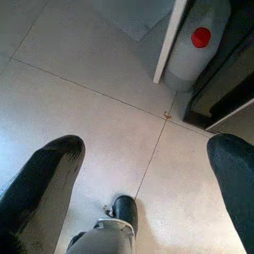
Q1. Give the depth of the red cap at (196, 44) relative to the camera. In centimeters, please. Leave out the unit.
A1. 49.7

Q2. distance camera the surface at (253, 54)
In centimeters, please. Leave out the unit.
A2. 34.4

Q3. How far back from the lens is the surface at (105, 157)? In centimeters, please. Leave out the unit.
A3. 64.7

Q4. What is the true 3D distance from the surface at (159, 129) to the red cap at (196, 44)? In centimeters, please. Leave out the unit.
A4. 27.2

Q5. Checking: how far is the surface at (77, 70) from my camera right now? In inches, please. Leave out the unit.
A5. 28.1

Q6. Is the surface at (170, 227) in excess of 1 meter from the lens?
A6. nope

